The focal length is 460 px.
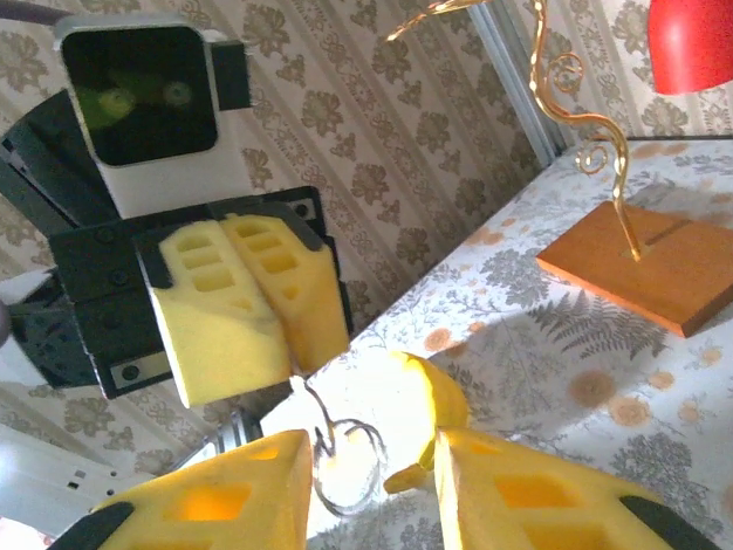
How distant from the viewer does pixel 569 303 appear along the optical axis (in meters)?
0.515

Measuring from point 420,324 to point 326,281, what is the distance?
0.538 meters

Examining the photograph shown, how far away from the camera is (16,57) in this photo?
1.811 ft

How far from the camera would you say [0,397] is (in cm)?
63.4

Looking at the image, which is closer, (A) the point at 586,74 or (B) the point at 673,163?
(B) the point at 673,163

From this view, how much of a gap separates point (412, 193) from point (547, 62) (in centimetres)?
30.4

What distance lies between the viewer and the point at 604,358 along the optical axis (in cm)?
43.5

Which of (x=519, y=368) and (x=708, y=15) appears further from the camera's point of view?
(x=519, y=368)

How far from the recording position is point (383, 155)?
0.754 m

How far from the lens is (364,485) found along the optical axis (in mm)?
490

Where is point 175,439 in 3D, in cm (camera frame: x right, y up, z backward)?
(-31.2, -26.8, -74.0)

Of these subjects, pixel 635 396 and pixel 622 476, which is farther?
pixel 635 396

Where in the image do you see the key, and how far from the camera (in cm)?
[329, 430], 57.1 cm

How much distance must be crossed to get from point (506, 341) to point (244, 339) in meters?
0.466

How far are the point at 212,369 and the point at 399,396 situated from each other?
1.548ft

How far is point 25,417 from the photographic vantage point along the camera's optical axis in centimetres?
65.0

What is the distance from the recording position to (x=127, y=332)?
16.6cm

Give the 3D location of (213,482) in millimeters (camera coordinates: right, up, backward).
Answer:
(-24, -32, -70)
